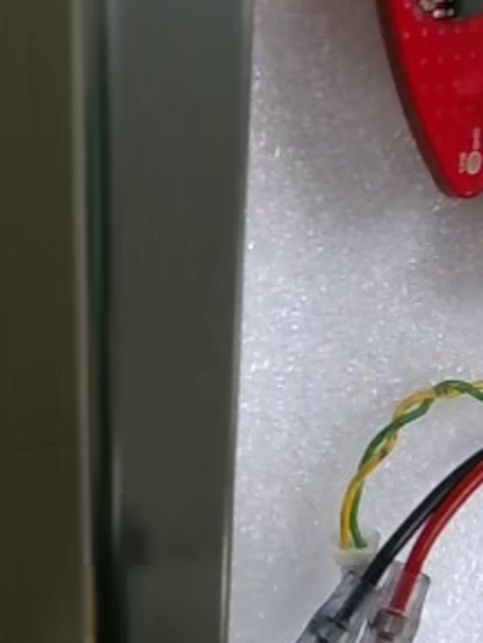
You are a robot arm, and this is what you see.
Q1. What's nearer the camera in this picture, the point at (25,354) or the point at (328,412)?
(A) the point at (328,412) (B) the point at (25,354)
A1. B

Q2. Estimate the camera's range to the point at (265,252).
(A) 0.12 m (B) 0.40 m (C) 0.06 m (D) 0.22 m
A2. A

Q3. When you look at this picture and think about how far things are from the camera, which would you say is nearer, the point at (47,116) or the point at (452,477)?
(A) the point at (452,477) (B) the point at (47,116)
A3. B

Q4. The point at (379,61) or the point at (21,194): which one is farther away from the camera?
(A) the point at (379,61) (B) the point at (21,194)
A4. A

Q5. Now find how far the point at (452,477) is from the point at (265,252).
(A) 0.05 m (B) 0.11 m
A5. A

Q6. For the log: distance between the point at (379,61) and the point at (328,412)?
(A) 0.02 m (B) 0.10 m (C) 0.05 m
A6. C

